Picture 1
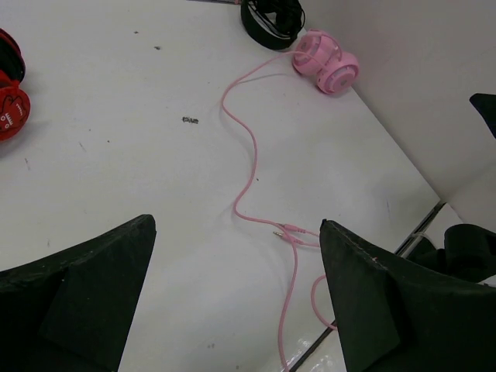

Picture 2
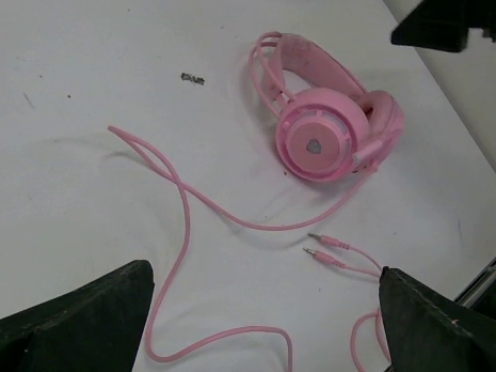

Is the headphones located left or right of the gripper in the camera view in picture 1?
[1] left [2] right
[1]
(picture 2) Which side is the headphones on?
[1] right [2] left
[1]
